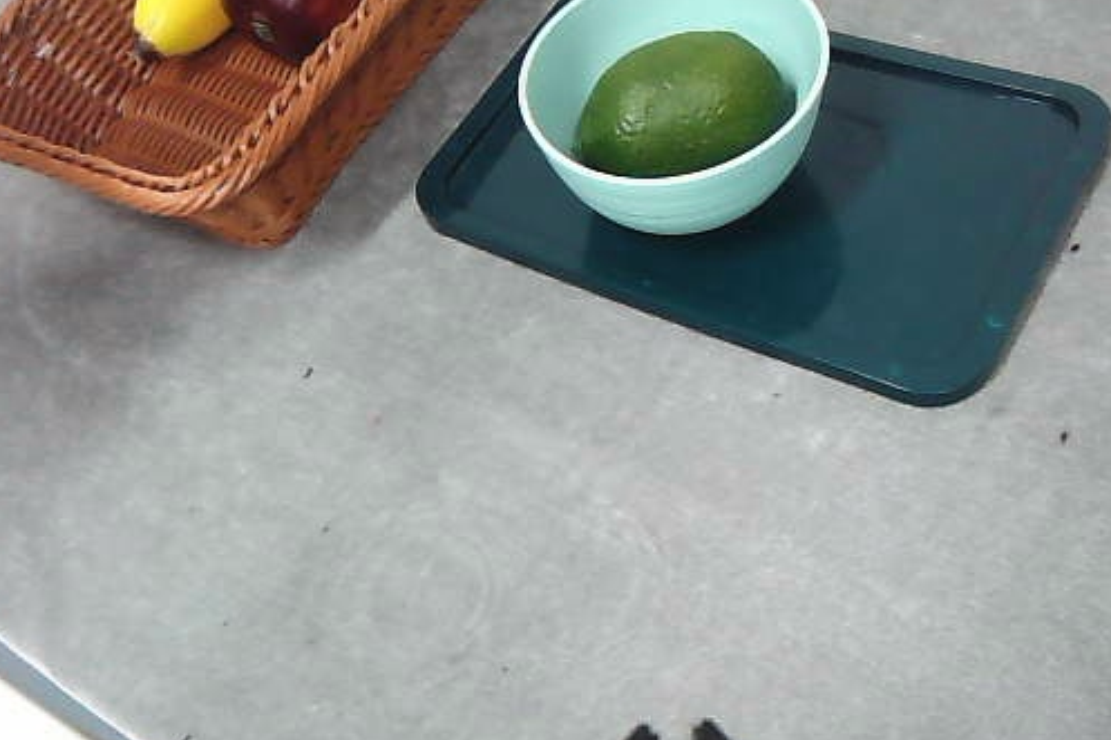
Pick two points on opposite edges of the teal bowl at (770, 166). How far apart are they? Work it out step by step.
Physical size ≈ 11.2 cm
Edges: (519, 108), (819, 108)
Apparent size = 819 − 519 = 300 px
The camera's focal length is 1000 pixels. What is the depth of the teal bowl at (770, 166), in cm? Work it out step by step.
Depth = focal length × physical size ÷ apparent size = 1000 × 11.2 ÷ 300 = 37.3 cm
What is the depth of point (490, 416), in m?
0.399
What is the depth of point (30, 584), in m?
0.397
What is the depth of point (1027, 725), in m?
0.313
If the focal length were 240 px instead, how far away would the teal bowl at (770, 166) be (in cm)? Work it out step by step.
Depth = focal length × physical size ÷ apparent size = 240 × 11.2 ÷ 300 = 9.0 cm
